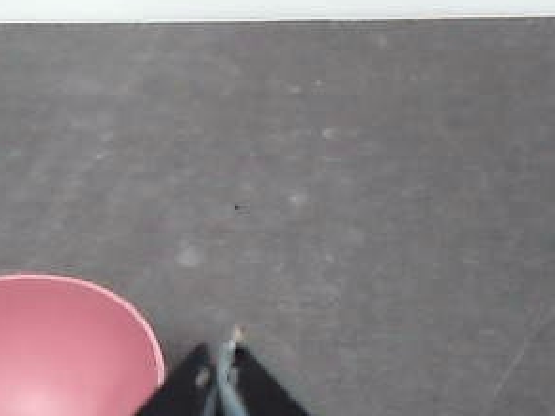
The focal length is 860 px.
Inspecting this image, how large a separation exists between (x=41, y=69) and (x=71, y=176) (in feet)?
0.583

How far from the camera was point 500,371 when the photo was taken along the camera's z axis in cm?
44.6

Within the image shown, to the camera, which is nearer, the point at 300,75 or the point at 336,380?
the point at 336,380

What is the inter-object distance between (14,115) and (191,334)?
0.295 m

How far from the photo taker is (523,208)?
55.4 centimetres

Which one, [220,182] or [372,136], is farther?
[372,136]

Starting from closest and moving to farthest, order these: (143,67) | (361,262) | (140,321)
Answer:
(140,321)
(361,262)
(143,67)

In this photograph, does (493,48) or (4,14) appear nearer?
(493,48)

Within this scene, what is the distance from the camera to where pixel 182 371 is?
4.62 inches

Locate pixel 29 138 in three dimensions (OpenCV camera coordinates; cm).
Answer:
(-18.9, -5.3, 64.5)

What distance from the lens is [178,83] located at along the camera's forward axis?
708mm

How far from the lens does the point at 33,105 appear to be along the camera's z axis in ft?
2.252

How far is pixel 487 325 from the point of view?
0.473 meters

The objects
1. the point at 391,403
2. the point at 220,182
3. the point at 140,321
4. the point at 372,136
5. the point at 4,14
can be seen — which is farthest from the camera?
the point at 4,14

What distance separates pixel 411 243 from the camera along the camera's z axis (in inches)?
20.91

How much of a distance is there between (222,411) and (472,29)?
2.308 feet

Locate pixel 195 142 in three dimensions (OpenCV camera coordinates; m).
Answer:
(-0.061, -0.049, 0.632)

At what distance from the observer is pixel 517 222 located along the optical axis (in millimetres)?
543

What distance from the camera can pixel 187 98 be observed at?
0.687 m

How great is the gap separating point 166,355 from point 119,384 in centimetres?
6.7

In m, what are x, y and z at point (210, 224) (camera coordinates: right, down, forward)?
(-0.043, 0.010, 0.552)

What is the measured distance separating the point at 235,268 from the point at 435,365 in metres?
0.134

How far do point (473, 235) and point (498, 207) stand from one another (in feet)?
0.115
